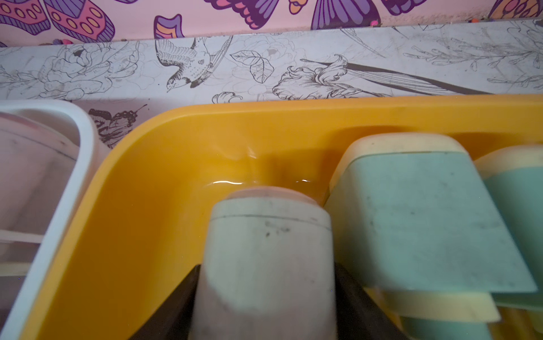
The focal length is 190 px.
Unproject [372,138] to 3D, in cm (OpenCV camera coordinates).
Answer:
(5.1, -1.3, 9.3)

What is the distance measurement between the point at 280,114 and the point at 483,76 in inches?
9.98

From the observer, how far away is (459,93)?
0.201 meters

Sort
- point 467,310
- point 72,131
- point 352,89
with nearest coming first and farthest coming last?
1. point 467,310
2. point 72,131
3. point 352,89

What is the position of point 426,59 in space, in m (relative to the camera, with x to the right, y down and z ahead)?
(0.188, -0.117, 0.224)

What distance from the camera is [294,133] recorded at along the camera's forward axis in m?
0.128

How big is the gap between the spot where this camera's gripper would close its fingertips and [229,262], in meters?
0.041

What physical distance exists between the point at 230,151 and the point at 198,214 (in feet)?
0.189

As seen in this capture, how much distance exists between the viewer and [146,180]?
0.409 feet

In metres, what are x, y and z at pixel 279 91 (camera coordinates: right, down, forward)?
(0.014, -0.080, 0.218)

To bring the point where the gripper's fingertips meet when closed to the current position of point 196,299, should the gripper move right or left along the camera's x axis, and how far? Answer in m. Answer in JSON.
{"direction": "left", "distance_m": 0.027}

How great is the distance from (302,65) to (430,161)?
0.189 m

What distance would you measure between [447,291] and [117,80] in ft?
1.108

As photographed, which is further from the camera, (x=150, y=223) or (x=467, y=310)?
(x=150, y=223)

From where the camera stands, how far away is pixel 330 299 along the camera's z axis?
68 mm

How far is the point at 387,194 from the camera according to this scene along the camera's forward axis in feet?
0.256

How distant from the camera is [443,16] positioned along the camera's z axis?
10.63 inches

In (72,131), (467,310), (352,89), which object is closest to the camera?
(467,310)

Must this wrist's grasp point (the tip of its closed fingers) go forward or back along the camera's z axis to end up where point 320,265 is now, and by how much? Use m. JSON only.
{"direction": "back", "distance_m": 0.028}

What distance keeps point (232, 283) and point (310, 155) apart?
10.3cm

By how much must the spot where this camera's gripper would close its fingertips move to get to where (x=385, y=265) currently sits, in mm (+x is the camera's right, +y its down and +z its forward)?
(43, -17, -26)

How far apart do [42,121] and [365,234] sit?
20.8cm

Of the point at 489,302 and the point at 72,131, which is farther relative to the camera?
the point at 72,131

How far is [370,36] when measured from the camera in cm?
24.7

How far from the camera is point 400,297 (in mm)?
69

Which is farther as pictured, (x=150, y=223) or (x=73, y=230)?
(x=150, y=223)

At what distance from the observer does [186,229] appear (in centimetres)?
15.1
